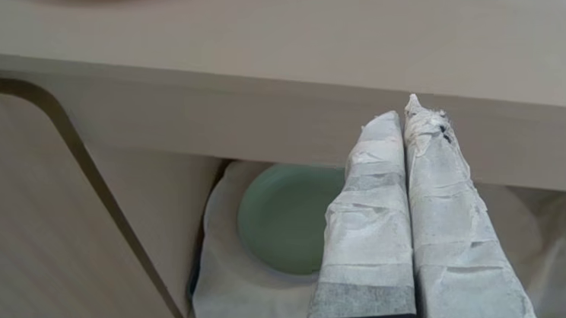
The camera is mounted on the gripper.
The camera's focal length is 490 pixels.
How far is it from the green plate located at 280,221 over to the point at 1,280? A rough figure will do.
~35 centimeters

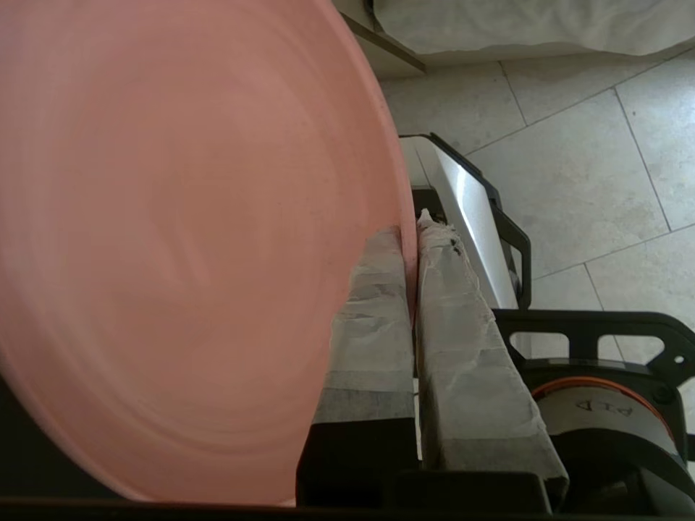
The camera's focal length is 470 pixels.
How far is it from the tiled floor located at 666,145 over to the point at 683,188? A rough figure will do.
~9 centimeters

